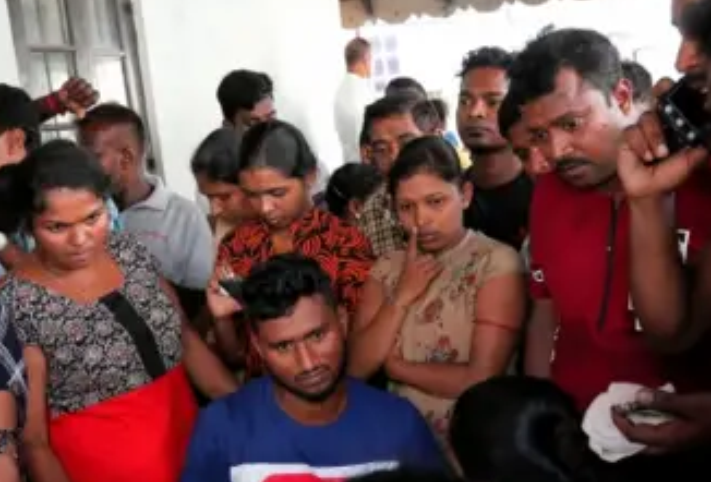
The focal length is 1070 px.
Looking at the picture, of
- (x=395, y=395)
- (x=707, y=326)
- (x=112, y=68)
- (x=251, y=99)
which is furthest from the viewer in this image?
(x=112, y=68)

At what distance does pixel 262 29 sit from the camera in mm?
7393

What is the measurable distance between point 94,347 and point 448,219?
841 mm

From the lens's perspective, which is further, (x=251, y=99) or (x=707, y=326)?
(x=251, y=99)

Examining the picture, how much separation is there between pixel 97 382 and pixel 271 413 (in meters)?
0.48

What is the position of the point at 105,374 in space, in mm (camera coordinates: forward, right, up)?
(2408, -553, -297)

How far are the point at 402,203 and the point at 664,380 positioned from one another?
30.4 inches

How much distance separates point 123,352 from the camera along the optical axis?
242cm

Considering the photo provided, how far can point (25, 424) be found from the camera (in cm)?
214

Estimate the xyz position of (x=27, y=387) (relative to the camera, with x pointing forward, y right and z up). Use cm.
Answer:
(213, -64, -29)

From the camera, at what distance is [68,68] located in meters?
4.97

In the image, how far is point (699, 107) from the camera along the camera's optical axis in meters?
1.57

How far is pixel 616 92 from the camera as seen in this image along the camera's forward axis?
6.66 feet

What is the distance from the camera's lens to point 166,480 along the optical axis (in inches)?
95.8

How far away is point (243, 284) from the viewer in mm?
2233

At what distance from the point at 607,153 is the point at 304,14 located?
21.2 feet

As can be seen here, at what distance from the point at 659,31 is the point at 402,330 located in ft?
30.5

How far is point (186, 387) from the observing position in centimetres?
255

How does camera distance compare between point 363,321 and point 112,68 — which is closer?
point 363,321

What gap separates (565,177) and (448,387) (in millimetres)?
553

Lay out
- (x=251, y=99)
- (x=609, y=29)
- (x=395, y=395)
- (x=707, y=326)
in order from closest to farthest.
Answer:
1. (x=707, y=326)
2. (x=395, y=395)
3. (x=251, y=99)
4. (x=609, y=29)

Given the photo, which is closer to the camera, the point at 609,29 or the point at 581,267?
the point at 581,267

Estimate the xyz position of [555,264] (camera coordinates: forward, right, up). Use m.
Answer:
(2.11, 0.40, -0.05)
